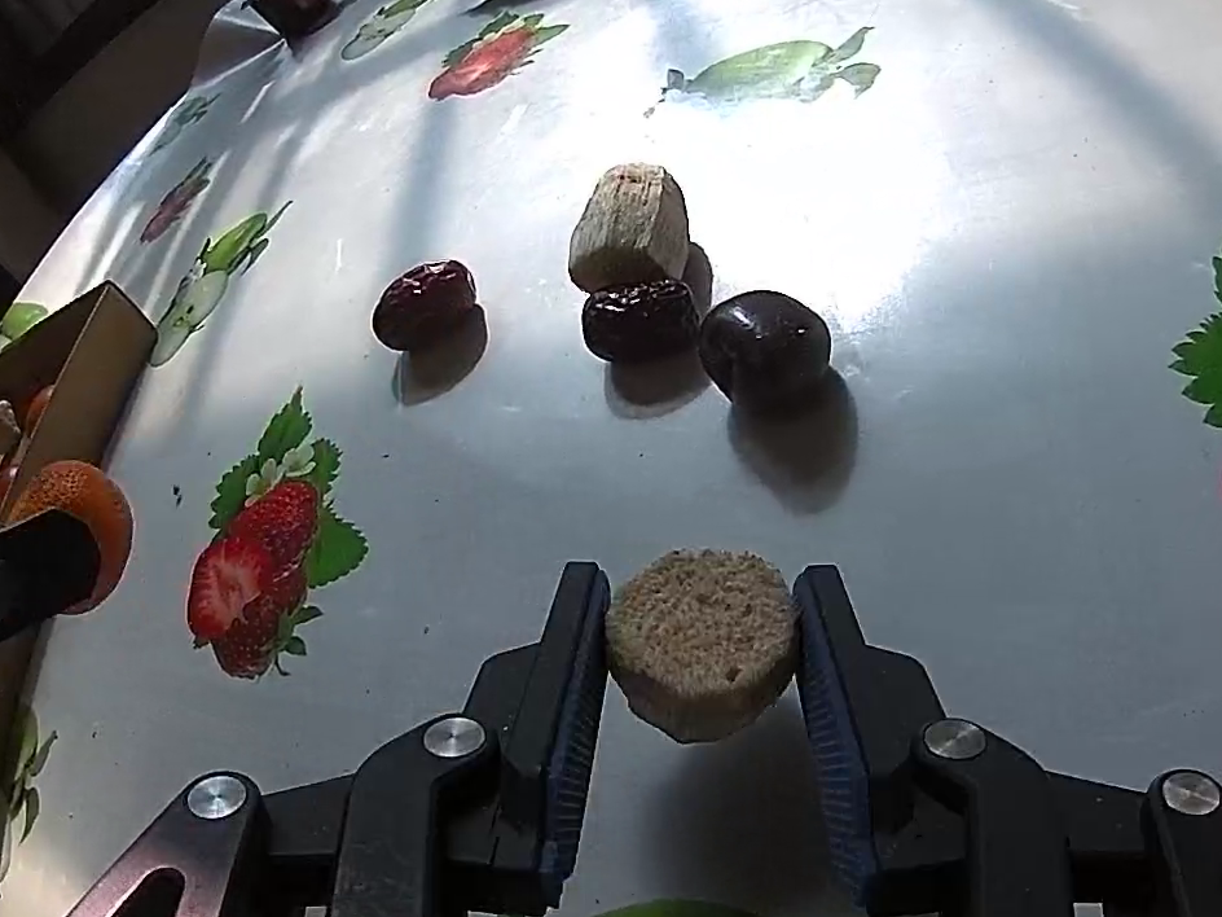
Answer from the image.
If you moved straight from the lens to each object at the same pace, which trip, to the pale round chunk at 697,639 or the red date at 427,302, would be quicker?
the pale round chunk

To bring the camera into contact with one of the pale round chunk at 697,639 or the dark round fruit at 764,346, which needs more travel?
the dark round fruit

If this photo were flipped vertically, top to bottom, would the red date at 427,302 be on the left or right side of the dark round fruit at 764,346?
left

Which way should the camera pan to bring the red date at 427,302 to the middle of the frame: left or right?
left

